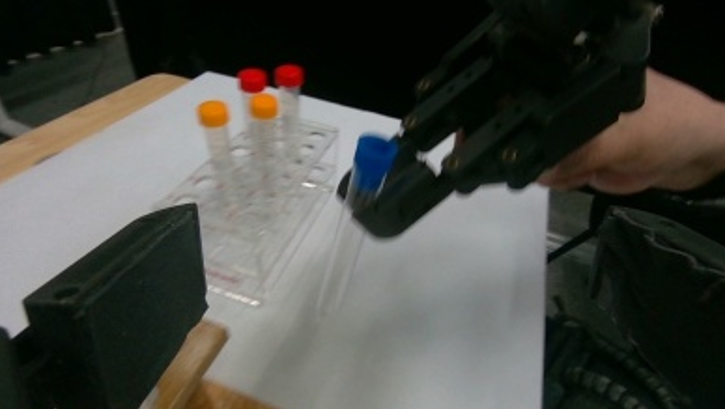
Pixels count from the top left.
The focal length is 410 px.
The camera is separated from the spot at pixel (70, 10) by two hundred one centimetres.
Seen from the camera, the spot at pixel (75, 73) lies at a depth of one hundred ninety centimetres.
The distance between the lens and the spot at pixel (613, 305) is eight centimetres.
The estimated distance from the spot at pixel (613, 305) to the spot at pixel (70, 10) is two hundred sixty-five centimetres.
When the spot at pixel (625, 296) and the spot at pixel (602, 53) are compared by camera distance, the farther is the spot at pixel (602, 53).
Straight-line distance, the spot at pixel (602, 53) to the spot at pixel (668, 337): twelve centimetres.
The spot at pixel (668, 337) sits seven centimetres from the camera.
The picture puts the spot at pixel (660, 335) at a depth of seven centimetres.
